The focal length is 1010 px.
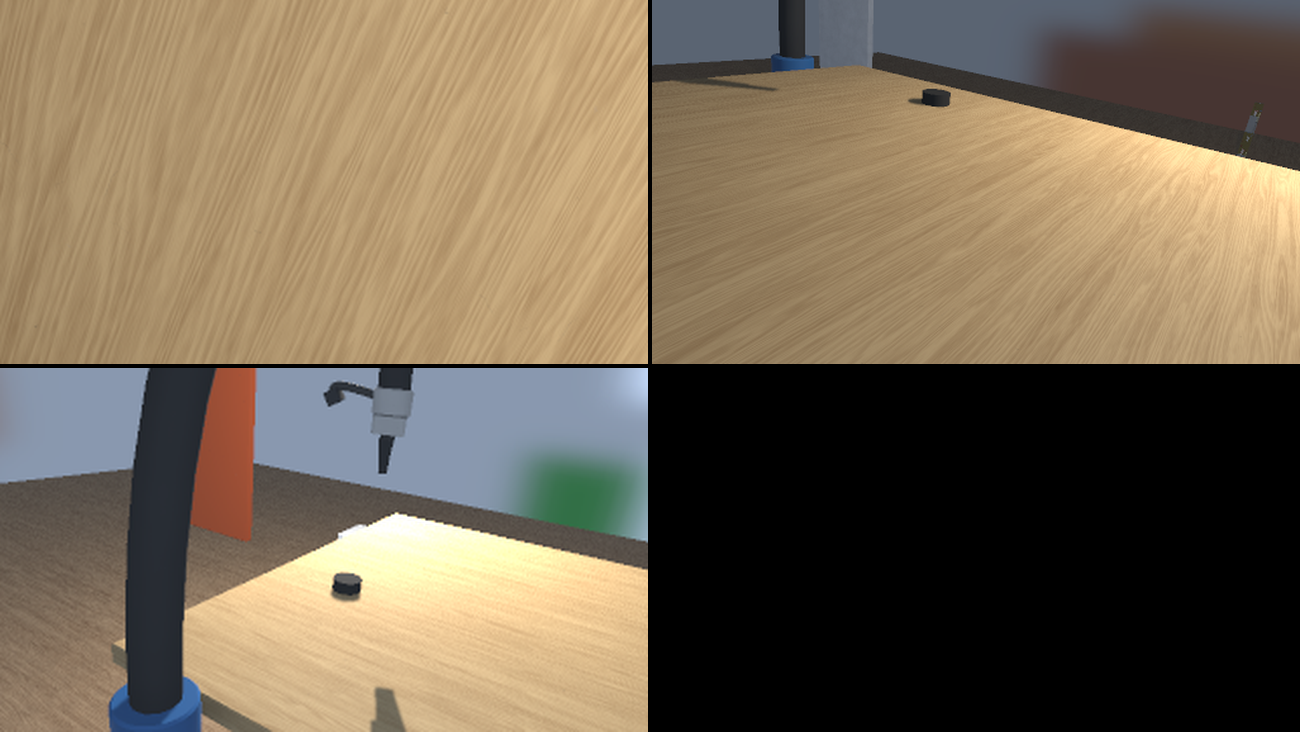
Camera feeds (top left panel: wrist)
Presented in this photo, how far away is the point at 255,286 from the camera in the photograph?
368 millimetres

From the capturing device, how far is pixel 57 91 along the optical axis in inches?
13.14

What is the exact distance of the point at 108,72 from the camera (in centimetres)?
33.1

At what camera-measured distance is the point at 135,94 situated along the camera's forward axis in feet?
1.096

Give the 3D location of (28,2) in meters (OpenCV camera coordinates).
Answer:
(-0.091, -0.056, 0.320)

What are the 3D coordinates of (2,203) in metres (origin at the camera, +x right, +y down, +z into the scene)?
(-0.109, 0.007, 0.352)

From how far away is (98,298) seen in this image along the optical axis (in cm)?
37.0

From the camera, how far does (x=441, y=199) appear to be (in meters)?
0.351

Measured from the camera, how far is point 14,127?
34.0 cm

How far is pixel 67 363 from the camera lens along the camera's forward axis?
0.383 m

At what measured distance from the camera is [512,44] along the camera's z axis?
1.068 feet
